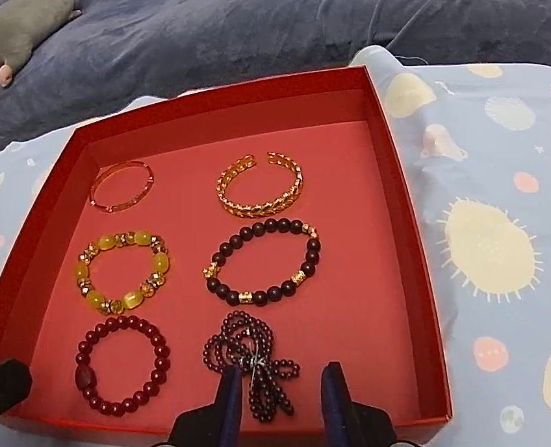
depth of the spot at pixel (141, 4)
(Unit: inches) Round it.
37 in from the camera.
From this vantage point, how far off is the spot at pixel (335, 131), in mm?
It's roughly 301 mm from the lens.
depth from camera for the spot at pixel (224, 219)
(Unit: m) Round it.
It's 0.27 m away.
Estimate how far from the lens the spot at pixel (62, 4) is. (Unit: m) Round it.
Maybe 0.98 m.
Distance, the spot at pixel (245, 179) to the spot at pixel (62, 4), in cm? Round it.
Just about 115 cm.
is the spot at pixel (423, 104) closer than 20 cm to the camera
No.
